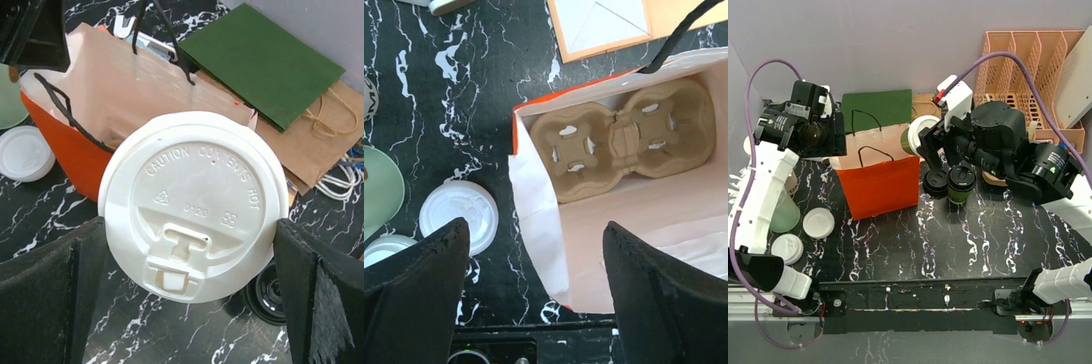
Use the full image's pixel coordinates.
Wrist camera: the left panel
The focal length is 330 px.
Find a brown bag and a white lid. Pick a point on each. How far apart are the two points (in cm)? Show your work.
Brown bag: at (318, 144), depth ≈ 58.0 cm
White lid: at (193, 201), depth ≈ 14.3 cm
Difference across the image ≈ 21.6 cm
Depth difference = 58.0 − 14.3 = 43.7 cm
Total distance = √(difference across the image² + depth difference²) = √(21.6² + 43.7²) = 48.7 cm
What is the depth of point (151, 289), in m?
0.152
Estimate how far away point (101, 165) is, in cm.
34.6
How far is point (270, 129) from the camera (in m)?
0.589
